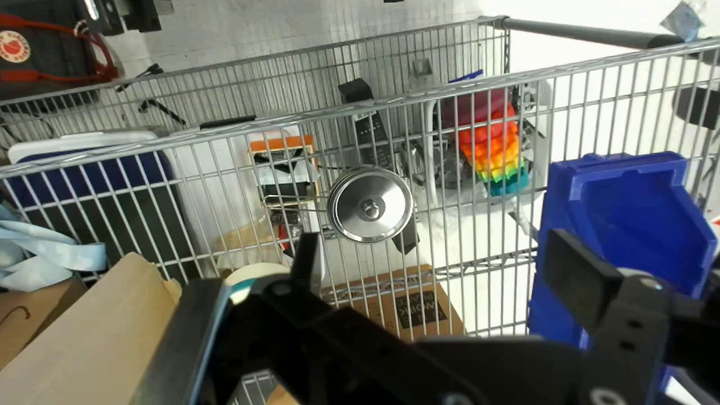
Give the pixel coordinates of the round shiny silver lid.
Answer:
[370, 206]

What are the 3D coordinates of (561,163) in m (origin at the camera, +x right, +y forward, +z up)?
(0.239, 0.492, 0.048)

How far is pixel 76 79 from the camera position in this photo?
3.192ft

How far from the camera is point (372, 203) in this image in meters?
0.49

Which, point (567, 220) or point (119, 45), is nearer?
point (567, 220)

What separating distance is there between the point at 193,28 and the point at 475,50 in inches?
28.49

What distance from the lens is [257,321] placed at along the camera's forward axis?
0.365ft

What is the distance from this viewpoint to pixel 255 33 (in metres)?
1.05

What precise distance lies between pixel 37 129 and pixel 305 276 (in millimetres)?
1234

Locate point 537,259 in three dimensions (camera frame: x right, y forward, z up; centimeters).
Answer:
(23.9, 55.6, -7.5)

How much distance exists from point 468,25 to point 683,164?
0.74 metres

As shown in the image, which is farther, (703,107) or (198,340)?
(703,107)

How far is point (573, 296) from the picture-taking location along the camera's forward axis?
0.465 ft

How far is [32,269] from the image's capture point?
0.48 meters

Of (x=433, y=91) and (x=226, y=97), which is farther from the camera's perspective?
(x=226, y=97)

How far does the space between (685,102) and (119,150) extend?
0.72 meters

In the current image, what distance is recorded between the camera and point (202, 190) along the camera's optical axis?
2.925 ft

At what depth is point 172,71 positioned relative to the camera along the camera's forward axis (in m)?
1.02
